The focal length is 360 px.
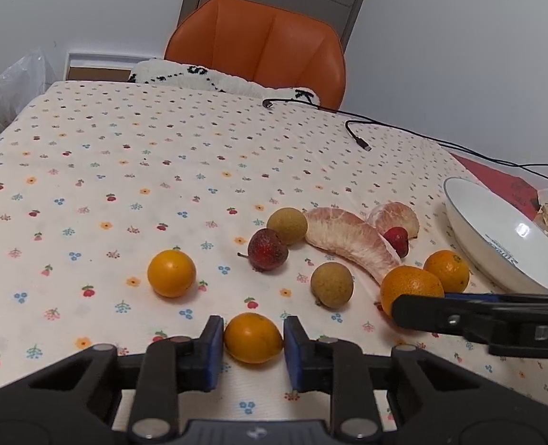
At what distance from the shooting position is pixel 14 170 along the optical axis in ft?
0.721

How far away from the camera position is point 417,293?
199 mm

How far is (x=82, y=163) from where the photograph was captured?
25.8 cm

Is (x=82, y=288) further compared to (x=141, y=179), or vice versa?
(x=141, y=179)

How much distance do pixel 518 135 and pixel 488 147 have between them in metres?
0.129

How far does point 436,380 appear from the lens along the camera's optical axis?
0.081m

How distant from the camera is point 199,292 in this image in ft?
0.629

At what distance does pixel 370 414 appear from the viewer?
0.208ft

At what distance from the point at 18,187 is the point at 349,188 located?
0.992ft

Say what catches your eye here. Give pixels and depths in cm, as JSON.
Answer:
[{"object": "small orange fruit", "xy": [252, 337], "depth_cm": 15.5}, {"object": "dining table", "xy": [77, 151], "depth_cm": 27.0}]

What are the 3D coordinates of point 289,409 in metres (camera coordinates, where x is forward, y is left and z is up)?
(0.149, -0.008, -0.087)

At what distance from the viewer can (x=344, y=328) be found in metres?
0.202

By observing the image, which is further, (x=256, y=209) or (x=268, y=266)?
(x=256, y=209)

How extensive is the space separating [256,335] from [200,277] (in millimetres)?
60

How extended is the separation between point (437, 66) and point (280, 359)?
1.425m

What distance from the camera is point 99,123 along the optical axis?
326mm

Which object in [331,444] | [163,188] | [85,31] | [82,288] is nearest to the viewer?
[331,444]

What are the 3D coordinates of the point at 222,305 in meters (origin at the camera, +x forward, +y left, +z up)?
(0.189, 0.028, -0.045)
